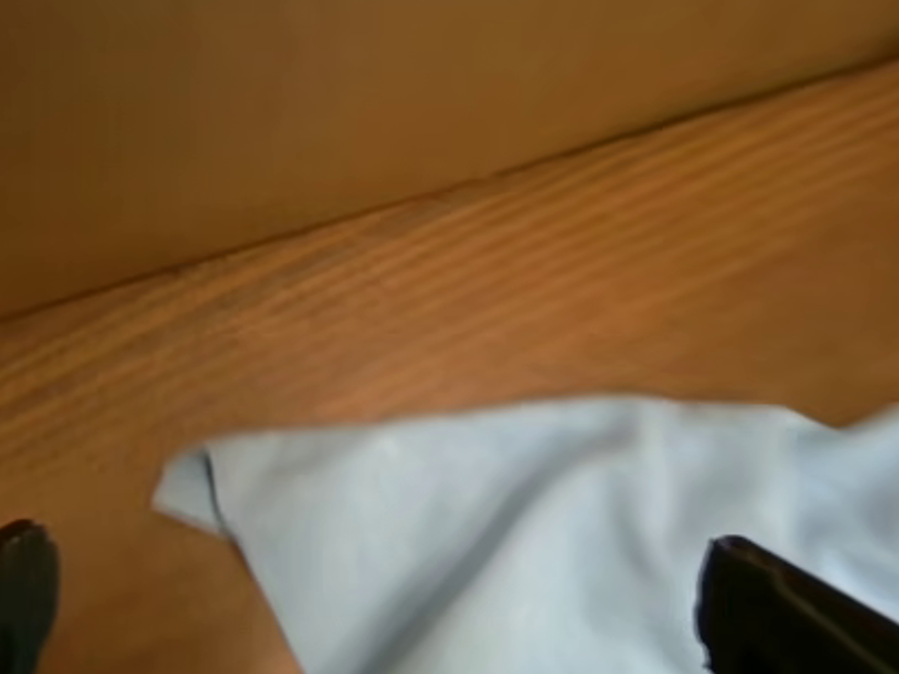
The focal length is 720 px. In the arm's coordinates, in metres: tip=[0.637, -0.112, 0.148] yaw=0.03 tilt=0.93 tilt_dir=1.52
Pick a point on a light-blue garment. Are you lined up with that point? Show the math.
Light-blue garment: pixel (476, 542)
Where the gripper would land if it went straight down: (329, 626)
Offset right in the image ≈ 0.049 m
Offset up in the image ≈ 0.028 m
Image right, in the arm's axes = (cos(yaw), sin(yaw)) = (cos(0.03), sin(0.03)) = (1.000, 0.030)
Image up, in the arm's axes = (-sin(yaw), cos(yaw)) = (-0.030, 1.000)
Move = offset right × image right + offset up × image up = 0.049 × (1.000, 0.030) + 0.028 × (-0.030, 1.000) = (0.048, 0.029) m
Target = tip + move = (0.637, -0.112) + (0.048, 0.029) = (0.685, -0.083) m
Distance to move = √(0.048² + 0.029²) = 0.056 m
Lined up (within 0.02 m)? 0.056 ≥ 0.02, so no
